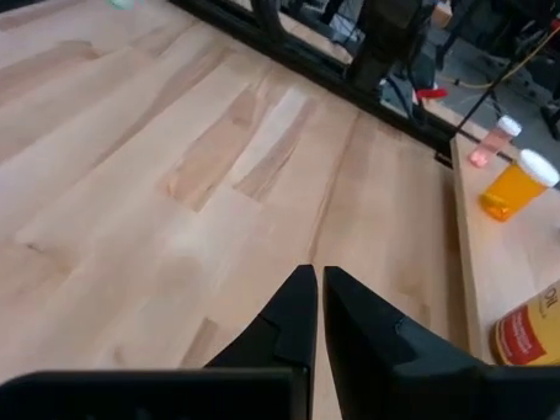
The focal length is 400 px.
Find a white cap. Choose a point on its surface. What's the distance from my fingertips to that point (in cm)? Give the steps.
Where the fingertips would meet: at (329, 288), depth ≈ 10.9 cm
White cap: at (533, 164), depth ≈ 39.5 cm
Forward = object depth - fingertip depth = 39.5 - 10.9 = 28.6 cm
Right of the fingertips ≈ 22.9 cm
Down from the fingertips ≈ -7.4 cm
Total distance = √(forward² + right² + down²) = √(28.6² + 22.9² + (-7.4)²) = 37.4 cm
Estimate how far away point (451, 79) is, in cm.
339.5
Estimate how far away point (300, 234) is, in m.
0.360
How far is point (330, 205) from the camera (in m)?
0.404
